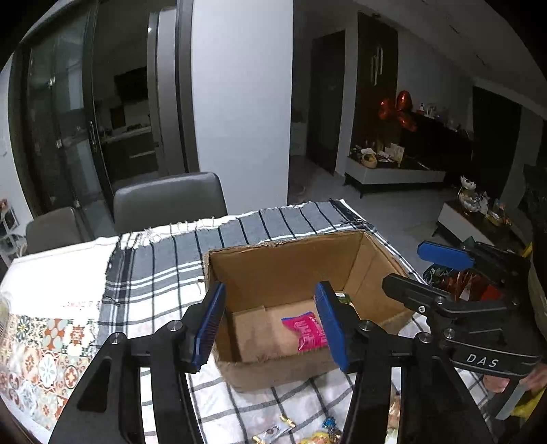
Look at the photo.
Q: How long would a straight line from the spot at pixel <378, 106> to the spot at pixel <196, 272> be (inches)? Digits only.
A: 103.8
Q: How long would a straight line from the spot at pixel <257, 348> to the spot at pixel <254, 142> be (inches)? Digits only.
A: 47.5
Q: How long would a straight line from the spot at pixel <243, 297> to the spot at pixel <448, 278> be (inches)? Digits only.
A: 22.9
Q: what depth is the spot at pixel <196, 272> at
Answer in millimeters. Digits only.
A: 427
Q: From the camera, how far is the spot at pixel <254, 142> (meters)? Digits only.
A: 1.237
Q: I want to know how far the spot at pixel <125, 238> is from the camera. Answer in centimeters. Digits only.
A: 50.9
